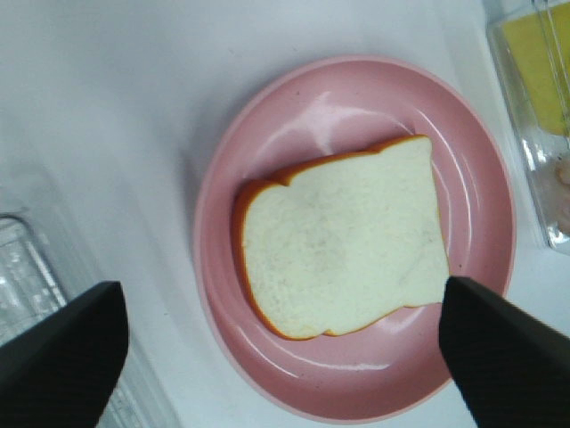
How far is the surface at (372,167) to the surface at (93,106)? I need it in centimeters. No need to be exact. Around 16 cm.
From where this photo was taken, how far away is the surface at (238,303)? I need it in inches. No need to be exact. 10 in, roughly.
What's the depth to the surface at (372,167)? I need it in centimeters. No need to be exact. I'd estimate 26 cm.
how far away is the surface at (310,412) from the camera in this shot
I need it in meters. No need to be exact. Its depth is about 0.25 m.
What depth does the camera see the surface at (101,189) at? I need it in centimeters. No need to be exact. 23 cm or so.
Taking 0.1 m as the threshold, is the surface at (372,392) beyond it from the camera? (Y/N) Y
